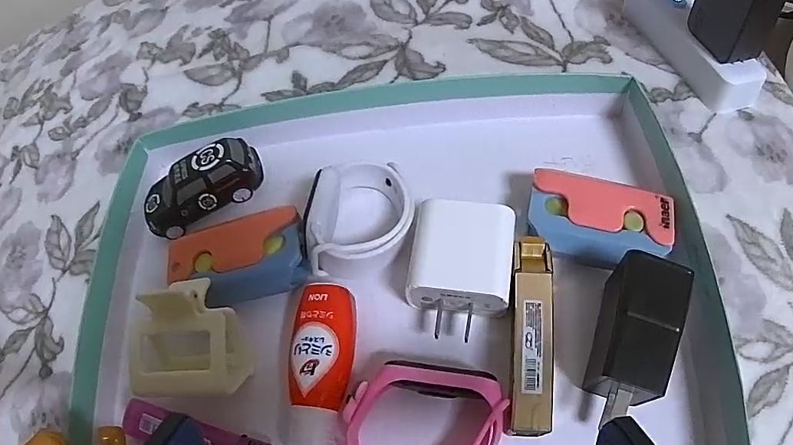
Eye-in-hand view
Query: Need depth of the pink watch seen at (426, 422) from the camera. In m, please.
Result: 0.191 m.
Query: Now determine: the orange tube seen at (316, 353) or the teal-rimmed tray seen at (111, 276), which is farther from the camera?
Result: The teal-rimmed tray.
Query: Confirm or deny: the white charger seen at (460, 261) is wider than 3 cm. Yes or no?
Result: Yes.
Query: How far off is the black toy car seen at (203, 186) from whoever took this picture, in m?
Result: 0.232 m.
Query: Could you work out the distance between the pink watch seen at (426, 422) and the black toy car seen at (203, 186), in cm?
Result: 16.3 cm.
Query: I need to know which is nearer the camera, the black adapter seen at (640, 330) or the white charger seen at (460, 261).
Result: The black adapter.
